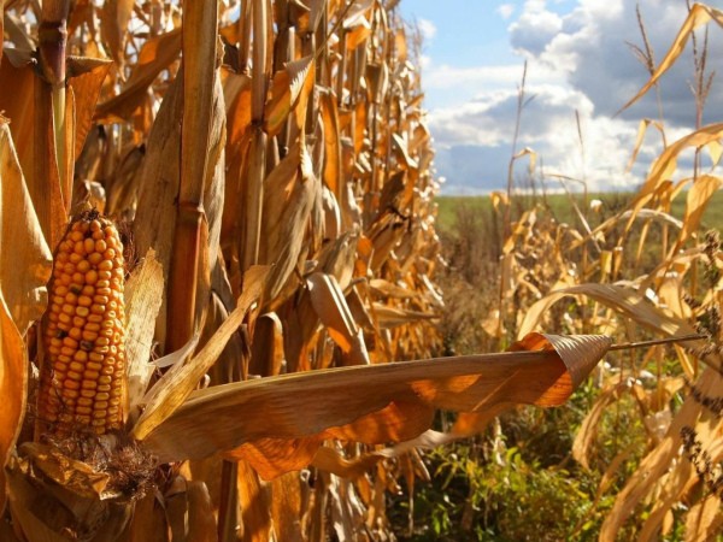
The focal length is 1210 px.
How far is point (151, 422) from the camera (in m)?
0.774
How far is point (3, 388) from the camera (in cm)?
72.3
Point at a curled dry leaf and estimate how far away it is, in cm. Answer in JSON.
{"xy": [371, 395], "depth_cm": 80.8}
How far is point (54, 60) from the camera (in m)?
0.796
